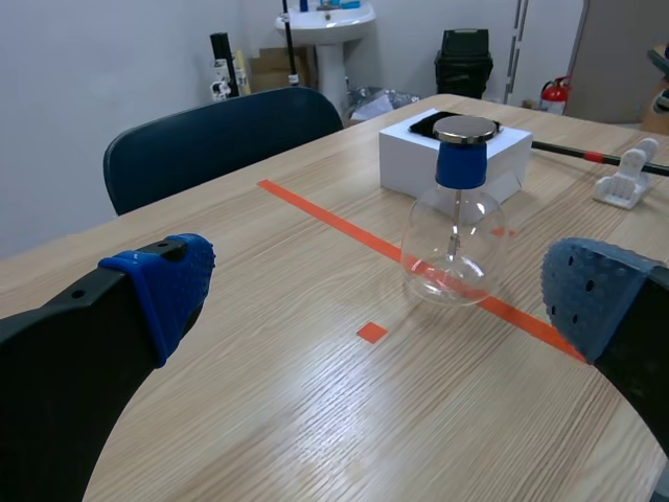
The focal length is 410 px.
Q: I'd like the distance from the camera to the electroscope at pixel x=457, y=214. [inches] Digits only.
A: 13.2
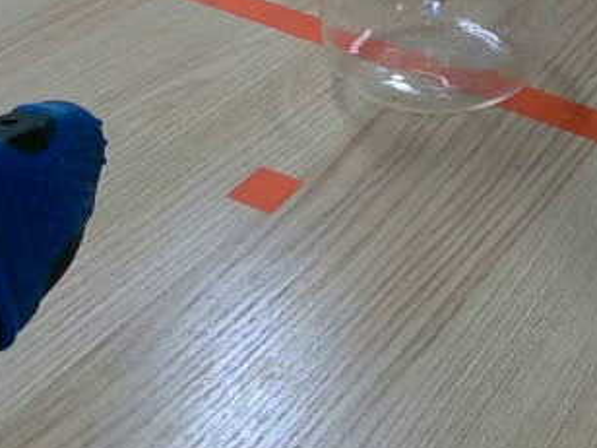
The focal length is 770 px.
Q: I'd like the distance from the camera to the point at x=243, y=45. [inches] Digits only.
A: 13.9
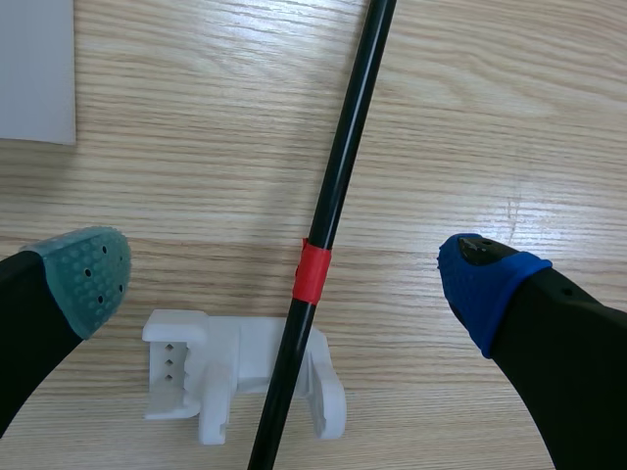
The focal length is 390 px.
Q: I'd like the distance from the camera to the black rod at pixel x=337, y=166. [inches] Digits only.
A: 6.7
